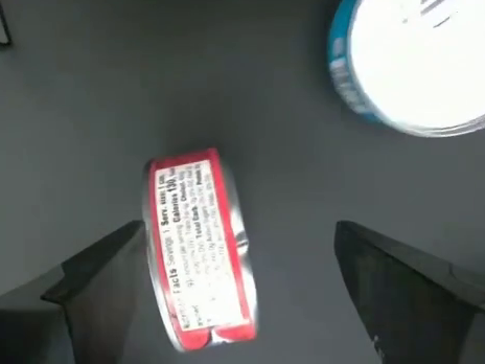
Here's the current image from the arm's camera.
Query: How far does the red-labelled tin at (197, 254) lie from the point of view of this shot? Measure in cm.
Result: 11 centimetres.
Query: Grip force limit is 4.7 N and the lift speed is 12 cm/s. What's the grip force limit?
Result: 4.7 N
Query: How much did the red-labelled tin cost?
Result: I can't tell its price from the photo.
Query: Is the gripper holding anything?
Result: No, the gripper's jaws are open and not holding anything.
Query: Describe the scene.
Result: A silver tin with a red edge and a white nutrition label lies on a dark grey surface near the left gripper finger. A round container with a bright white top and a blue side is partly in view at the upper right. Two dark gripper fingers reach in from the lower left and right.
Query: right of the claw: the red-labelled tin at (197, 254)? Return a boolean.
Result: False
